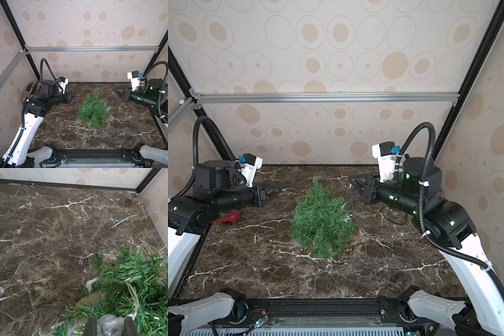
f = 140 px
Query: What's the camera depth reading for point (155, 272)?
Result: 19.1 cm.
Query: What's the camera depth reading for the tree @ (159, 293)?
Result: 18.0 cm.
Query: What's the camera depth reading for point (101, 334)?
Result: 8.0 cm.
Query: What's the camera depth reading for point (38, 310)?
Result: 41.9 cm.
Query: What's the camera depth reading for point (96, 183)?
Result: 73.6 cm.
